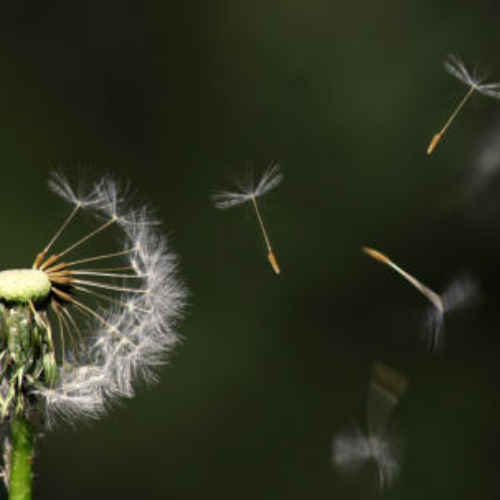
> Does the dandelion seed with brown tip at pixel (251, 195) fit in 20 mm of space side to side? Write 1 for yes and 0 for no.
1
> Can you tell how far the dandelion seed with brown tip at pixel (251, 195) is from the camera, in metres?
approximately 0.100 m
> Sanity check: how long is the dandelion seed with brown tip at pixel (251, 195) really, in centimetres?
approximately 1.5 cm
